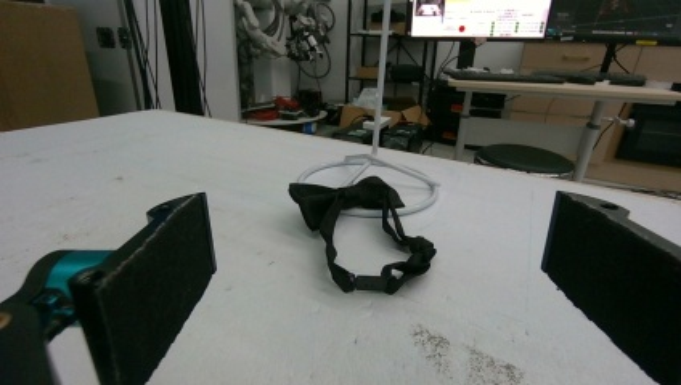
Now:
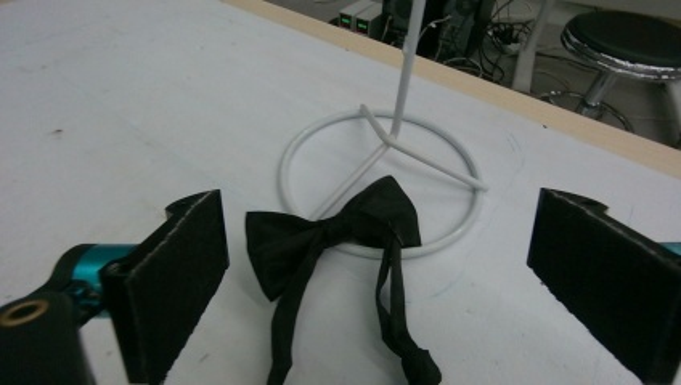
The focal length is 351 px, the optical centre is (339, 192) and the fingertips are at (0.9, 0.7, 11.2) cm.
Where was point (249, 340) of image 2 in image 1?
[300, 254]
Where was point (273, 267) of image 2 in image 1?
[313, 207]
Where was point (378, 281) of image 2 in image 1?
[382, 220]
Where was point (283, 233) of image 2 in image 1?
[316, 193]
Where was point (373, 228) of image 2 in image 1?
[373, 194]
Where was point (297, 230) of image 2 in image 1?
[325, 192]
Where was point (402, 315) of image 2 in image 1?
[402, 231]
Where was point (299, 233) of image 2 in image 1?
[327, 193]
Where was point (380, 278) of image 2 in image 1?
[383, 218]
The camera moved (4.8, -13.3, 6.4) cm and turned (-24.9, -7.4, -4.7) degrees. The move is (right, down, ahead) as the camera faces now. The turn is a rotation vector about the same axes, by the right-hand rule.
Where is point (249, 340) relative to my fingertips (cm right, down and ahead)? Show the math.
Same point in image 1: (300, 254)
Lens distortion: small
Without the rotation = (300, 254) rotated by (24.9, 7.4, 4.7) degrees = (347, 97)
Shift in y = 97 − 340 = -243 px
Pixels from centre = 97 − 192 = -95 px
Depth = (focal length × move down − pixels from centre × move ahead) / shift = (351 × (-13.3) − (-95) × 6.4) / (-243) = (-4668.3 − (-608)) / (-243) = -4060.3 / (-243) = 16.7 cm
Right of the camera ≈ -4.3 cm
Down from the camera ≈ 7.2 cm
From the fingertips = (right, down, depth) − fingertips = (-4.3, 7.2, 16.7) − (0.9, 0.7, 11.2) = (-5.2, 6.5, 5.5) cm
Between the fingers? no
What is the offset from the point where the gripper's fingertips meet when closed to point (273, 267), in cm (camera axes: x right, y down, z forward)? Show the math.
Same point in image 1: (313, 207)
Lens distortion: small
Without the rotation = (313, 207) rotated by (24.9, 7.4, 4.7) degrees = (364, 47)
Shift in y = 47 − 267 = -220 px
Pixels from centre = 47 − 192 = -145 px
Depth = (focal length × move down − pixels from centre × move ahead) / shift = (351 × (-13.3) − (-145) × 6.4) / (-220) = (-4668.3 − (-928)) / (-220) = -3740.3 / (-220) = 17.0 cm
Right of the camera = (x − centre x) × depth / focal length = (273 − 339) × 17.0 / 351 = -3.2 cm
Down from the camera = (y − centre y) × depth / focal length = (267 − 192) × 17.0 / 351 = 3.6 cm
From the fingertips = (right, down, depth) − fingertips = (-3.2, 3.6, 17.0) − (0.9, 0.7, 11.2) = (-4.1, 2.9, 5.8) cm
Between the fingers? no
